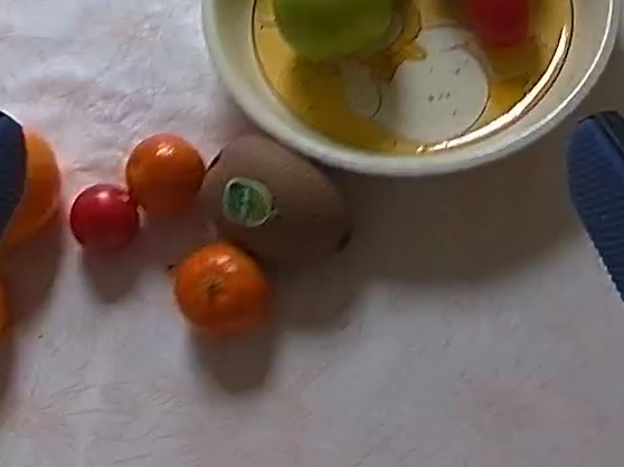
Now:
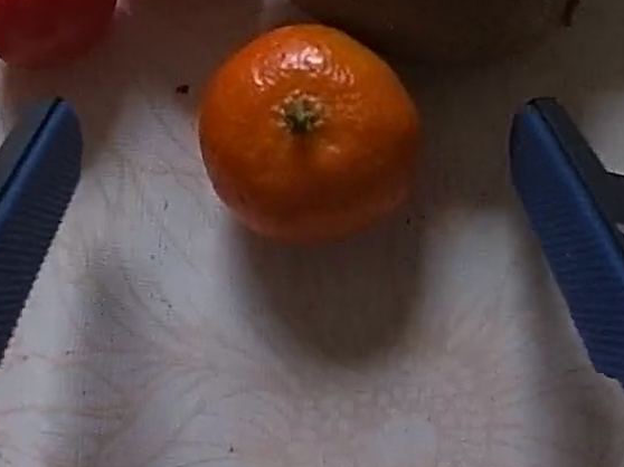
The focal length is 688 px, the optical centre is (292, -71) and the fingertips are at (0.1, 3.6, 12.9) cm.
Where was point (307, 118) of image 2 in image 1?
[214, 286]
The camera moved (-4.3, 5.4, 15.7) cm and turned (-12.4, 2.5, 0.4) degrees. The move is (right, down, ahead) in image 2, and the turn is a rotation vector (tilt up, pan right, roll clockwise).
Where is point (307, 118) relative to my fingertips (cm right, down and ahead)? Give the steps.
In image 1: (214, 286)
Lens distortion: too large to triangulate
Depth ≈ 10.5 cm
Right of the camera = (x - centre x) × depth / focal length = (307 - 292) × 10.5 / 688 = 0.2 cm
Down from the camera = (y - centre y) × depth / focal length = (118 - (-71)) × 10.5 / 688 = 2.9 cm
Offset = (right, down, depth) - fingertips = (0.2, 2.9, 10.5) - (0.1, 3.6, 12.9) = (0.1, -0.7, -2.4) cm
Would the fingertips close on that exact spot? maybe
